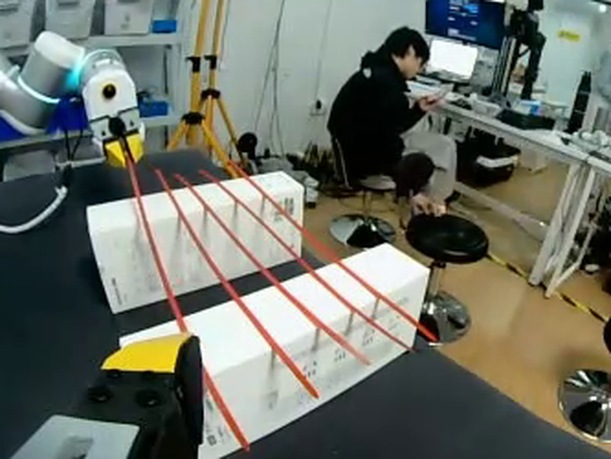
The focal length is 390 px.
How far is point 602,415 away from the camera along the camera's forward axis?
97.8 centimetres

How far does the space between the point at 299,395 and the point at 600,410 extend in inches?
53.09

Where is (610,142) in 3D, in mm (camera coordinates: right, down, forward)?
(1301, -355, 1262)

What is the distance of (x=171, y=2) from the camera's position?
6.486 feet

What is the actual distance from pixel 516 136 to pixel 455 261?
2.488 ft

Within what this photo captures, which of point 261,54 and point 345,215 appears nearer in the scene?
point 345,215

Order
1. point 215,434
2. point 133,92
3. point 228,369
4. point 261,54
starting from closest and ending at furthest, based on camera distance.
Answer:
point 228,369 → point 215,434 → point 133,92 → point 261,54

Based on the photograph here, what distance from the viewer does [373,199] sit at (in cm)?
259.3

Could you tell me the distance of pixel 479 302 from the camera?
1.671 metres

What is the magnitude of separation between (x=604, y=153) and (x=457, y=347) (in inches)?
42.09

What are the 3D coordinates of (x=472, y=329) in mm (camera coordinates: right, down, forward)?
(687, 449, 1516)

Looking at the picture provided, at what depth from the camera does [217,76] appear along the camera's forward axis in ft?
8.082

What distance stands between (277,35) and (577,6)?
4616 mm

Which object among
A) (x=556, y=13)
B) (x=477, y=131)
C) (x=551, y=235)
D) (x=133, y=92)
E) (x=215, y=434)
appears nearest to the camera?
(x=215, y=434)

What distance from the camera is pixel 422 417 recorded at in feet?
1.084

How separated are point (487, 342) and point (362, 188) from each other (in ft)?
3.027

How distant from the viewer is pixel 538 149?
57.94 inches

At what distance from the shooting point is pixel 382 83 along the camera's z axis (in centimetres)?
151.6

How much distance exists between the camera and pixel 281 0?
2.434 meters

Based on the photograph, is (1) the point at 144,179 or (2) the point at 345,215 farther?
(2) the point at 345,215

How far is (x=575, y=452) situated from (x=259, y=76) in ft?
9.155

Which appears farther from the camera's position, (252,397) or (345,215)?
(345,215)

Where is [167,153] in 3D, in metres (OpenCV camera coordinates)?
(-0.332, -0.163, 0.864)
